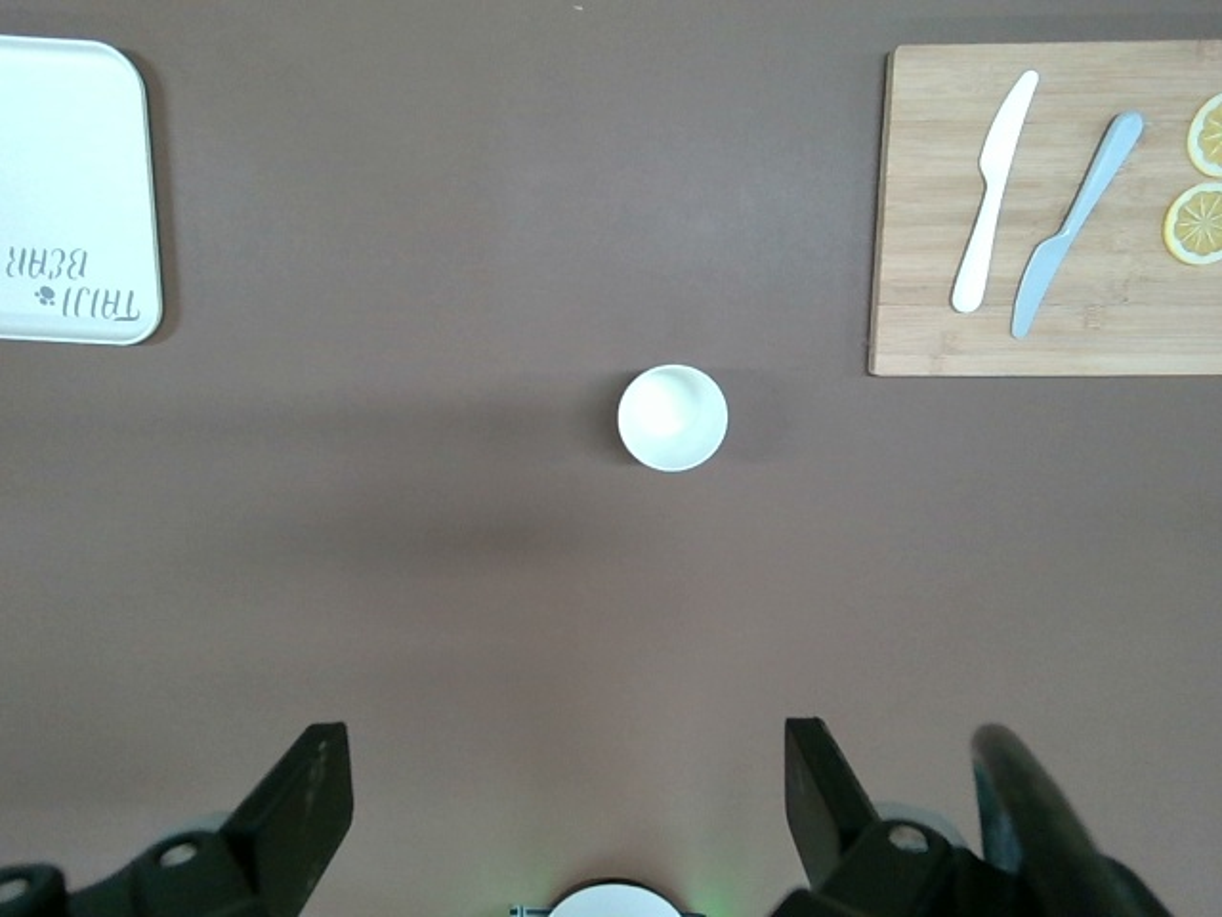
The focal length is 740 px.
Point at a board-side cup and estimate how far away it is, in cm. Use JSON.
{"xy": [673, 419], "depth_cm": 58.1}
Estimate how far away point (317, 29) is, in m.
0.542
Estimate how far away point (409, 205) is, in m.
0.569
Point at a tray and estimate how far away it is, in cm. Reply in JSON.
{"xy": [67, 190], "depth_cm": 56.6}
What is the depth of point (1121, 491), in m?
0.610
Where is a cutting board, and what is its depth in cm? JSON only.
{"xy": [936, 211], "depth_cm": 55.5}
